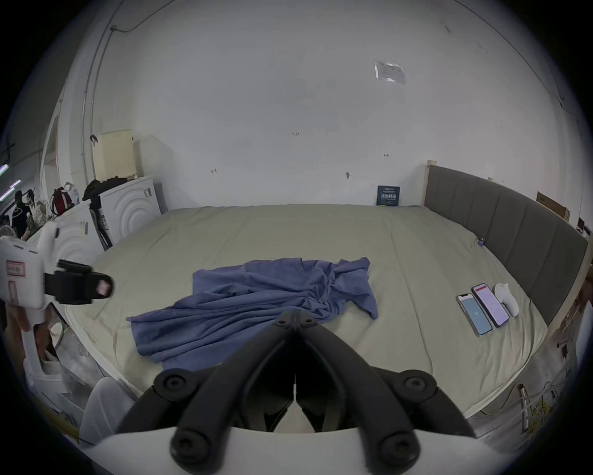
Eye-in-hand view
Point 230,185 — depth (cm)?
122.8 centimetres
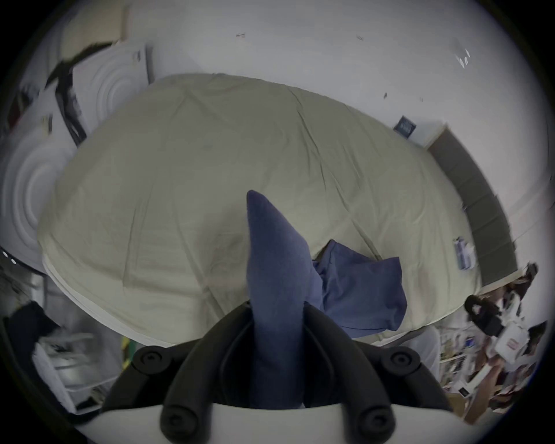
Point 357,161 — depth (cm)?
44.4 centimetres
